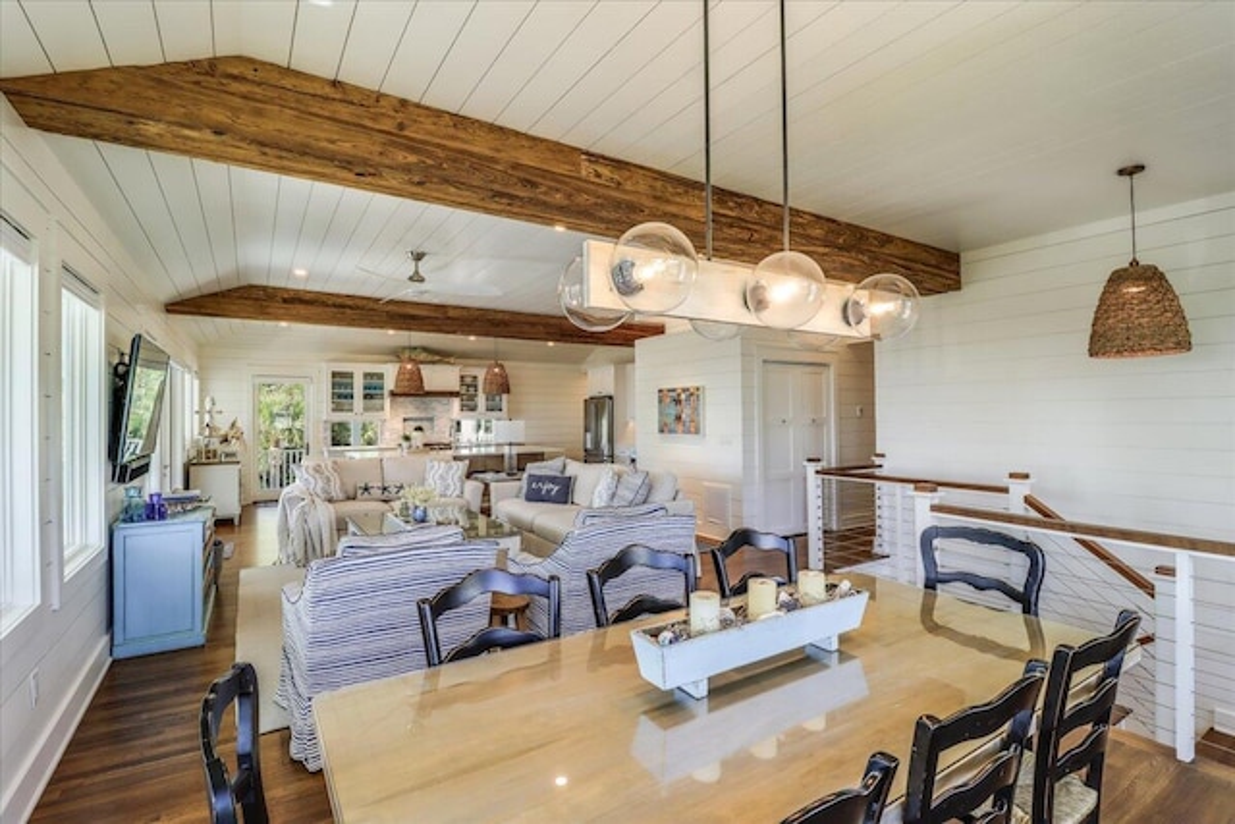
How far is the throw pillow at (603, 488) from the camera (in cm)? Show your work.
Edge pixels: (612, 468), (596, 508)
Physical size ≈ 38.6 cm
Size in the image = sqrt((612 - 596)^2 + (508 - 468)^2) = 43 px
Focal length ≈ 620 px
Depth = focal length * physical size / size in the image = 620 * 38.6 / 43 = 556.6 cm
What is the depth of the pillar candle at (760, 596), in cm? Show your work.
Edge pixels: (759, 577), (759, 619)
Physical size ≈ 12.7 cm
Size in the image = 619 - 577 = 42 px
Depth = focal length * physical size / size in the image = 620 * 12.7 / 42 = 187.5 cm
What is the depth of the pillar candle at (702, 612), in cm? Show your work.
Edge pixels: (704, 590), (704, 633)
Physical size ≈ 11.9 cm
Size in the image = 633 - 590 = 43 px
Depth = focal length * physical size / size in the image = 620 * 11.9 / 43 = 171.6 cm
